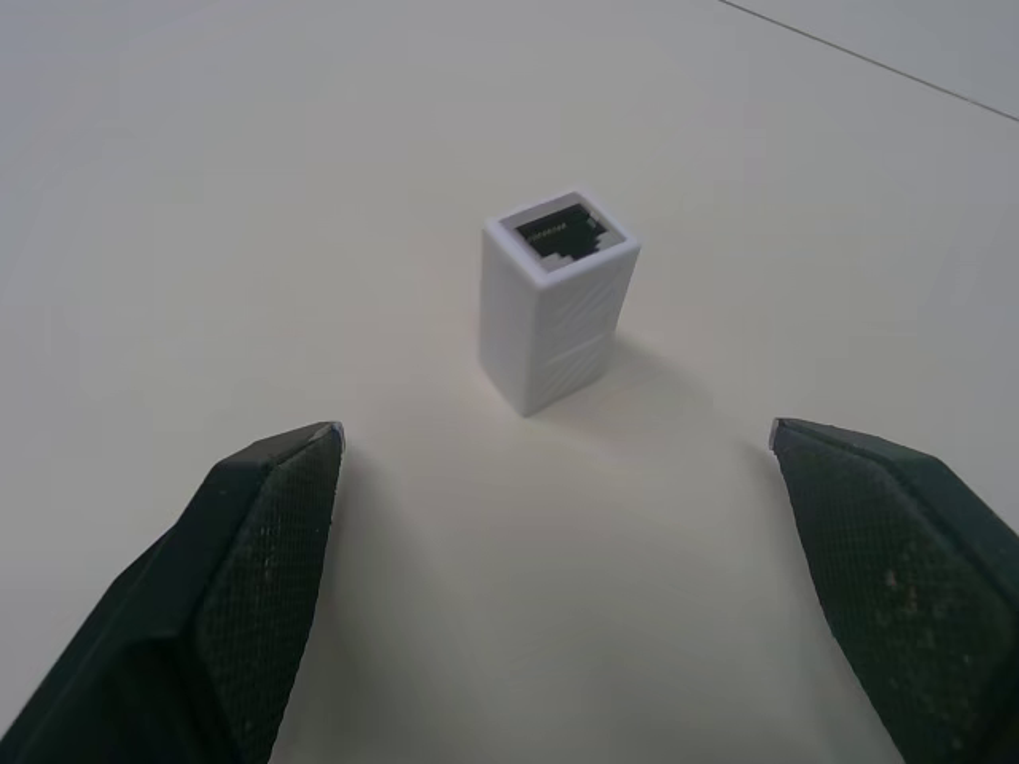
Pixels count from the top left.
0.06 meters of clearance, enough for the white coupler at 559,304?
yep
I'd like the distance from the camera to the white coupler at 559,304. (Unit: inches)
It's about 3.6 inches away.
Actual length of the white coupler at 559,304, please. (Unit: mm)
Estimated 38 millimeters.
